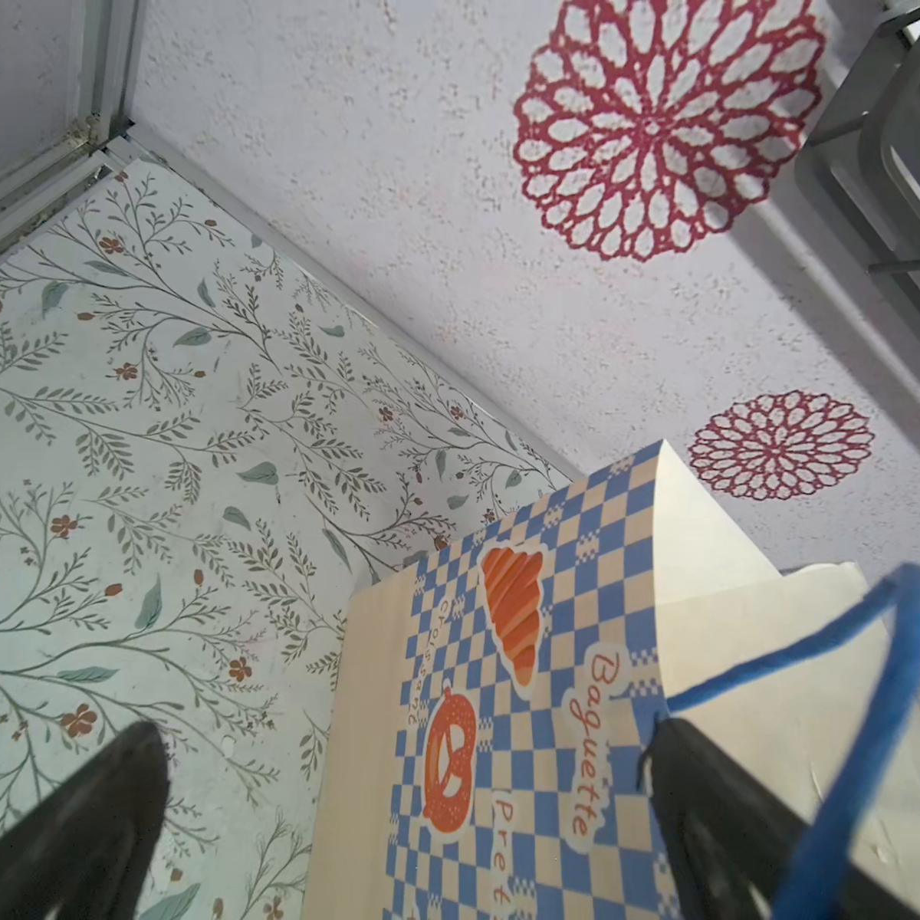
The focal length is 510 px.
Which way to the orange pastry near (512, 570) from the tool tip, left or right? Answer in JSON. Answer: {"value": "right"}
Given the gripper's current pointing direction, how far ahead of the fingertips is the orange pastry near (512, 570), in cm? No need to be exact. Answer in JSON. Answer: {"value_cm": 14}
